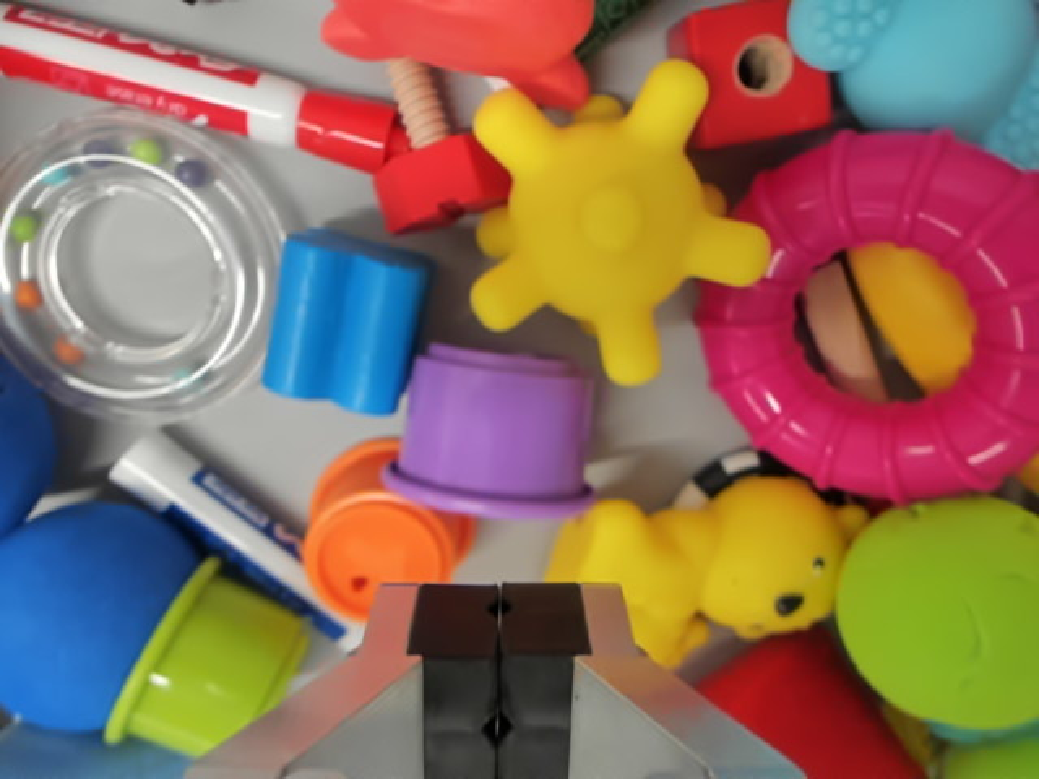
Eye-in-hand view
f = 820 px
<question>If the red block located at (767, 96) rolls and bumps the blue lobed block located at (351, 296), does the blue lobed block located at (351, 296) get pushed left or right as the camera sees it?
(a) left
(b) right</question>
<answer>a</answer>
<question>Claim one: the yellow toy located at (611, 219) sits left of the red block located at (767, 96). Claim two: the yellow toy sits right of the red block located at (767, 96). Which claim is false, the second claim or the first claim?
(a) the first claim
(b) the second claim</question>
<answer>b</answer>
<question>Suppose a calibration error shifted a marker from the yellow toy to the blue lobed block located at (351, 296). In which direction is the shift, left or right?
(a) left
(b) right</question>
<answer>a</answer>
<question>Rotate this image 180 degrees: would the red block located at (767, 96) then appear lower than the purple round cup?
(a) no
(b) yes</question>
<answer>b</answer>
